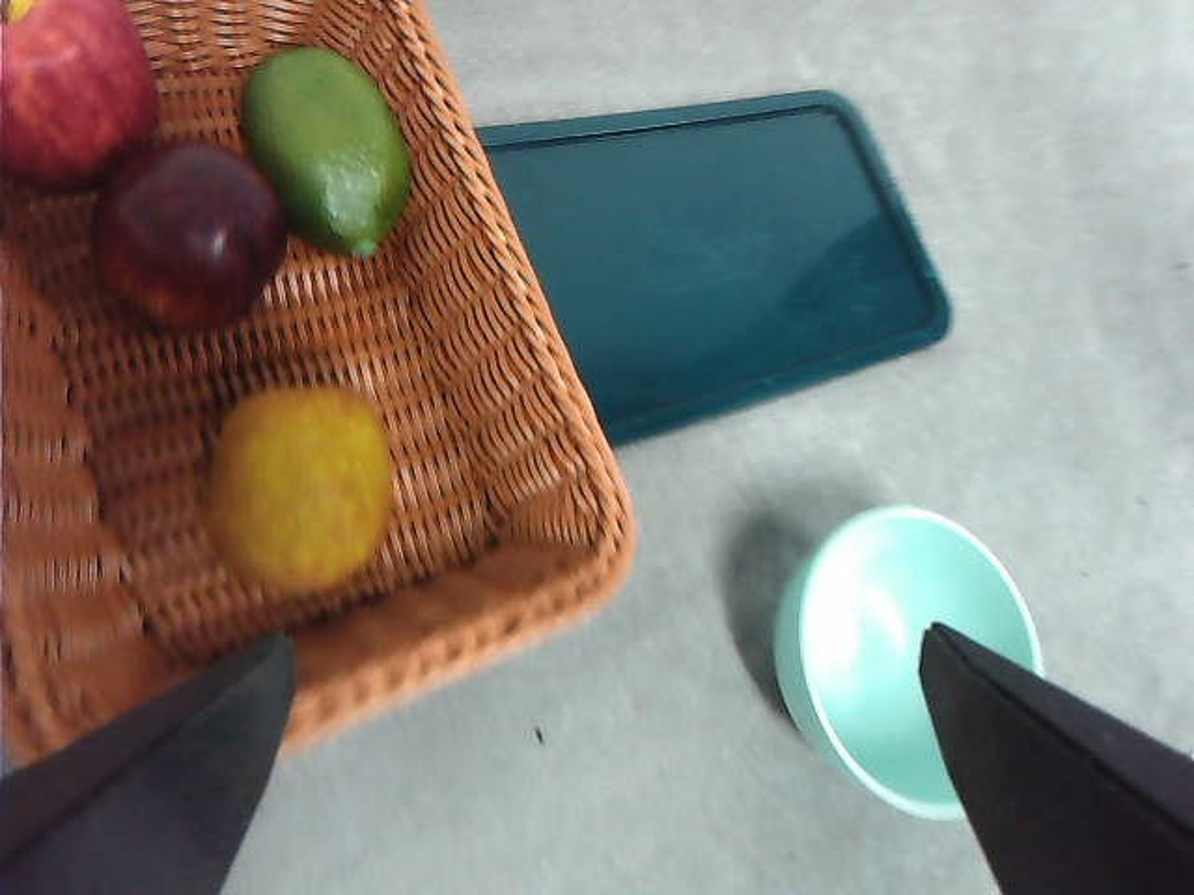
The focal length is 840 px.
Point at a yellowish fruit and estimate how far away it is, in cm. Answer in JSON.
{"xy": [301, 487], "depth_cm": 27.3}
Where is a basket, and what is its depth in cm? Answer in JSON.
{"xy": [506, 401], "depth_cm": 32.9}
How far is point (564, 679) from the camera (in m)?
0.345
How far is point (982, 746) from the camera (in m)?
0.104
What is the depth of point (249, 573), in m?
0.276
